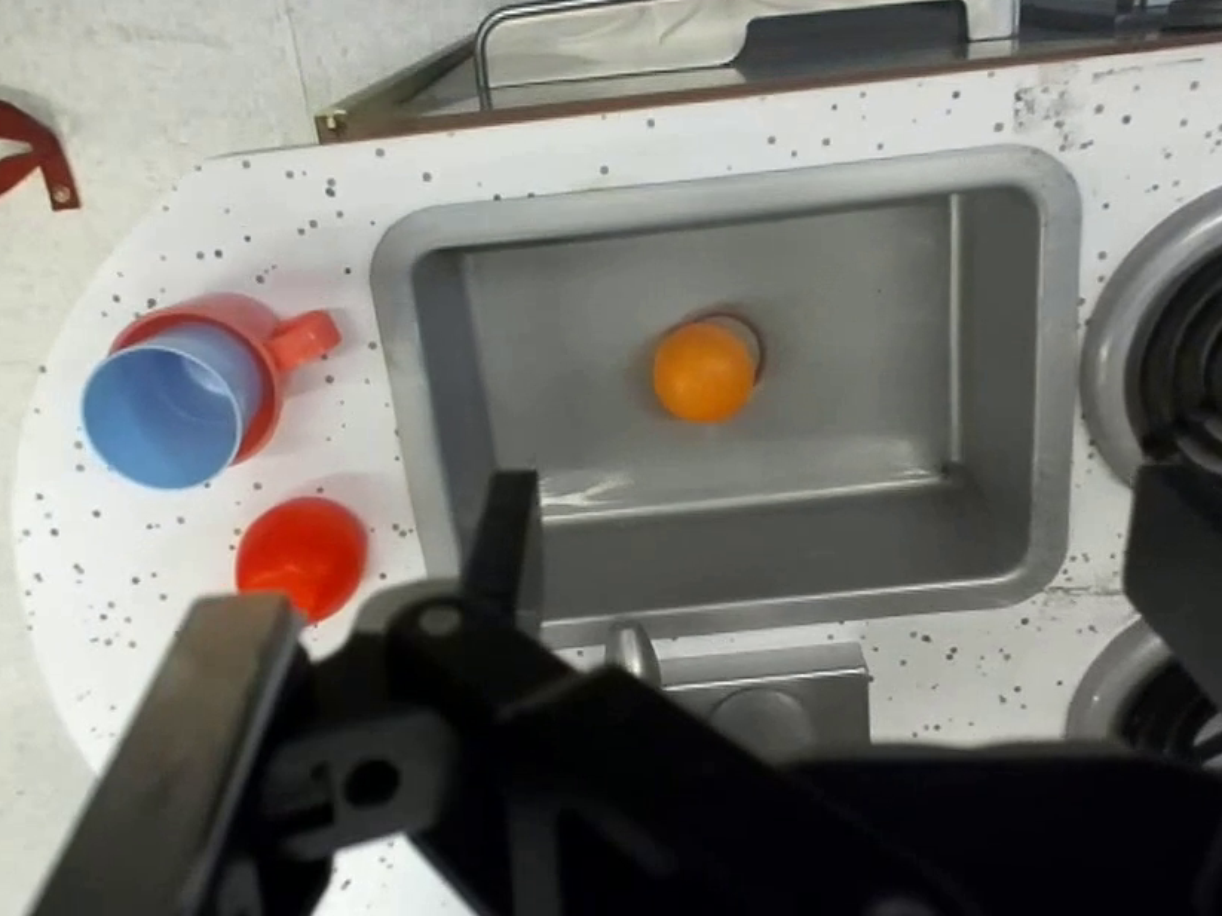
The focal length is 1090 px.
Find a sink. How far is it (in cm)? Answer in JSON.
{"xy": [833, 279], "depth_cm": 46.0}
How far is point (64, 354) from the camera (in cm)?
39.4
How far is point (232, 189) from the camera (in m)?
0.377
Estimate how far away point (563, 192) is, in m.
0.379
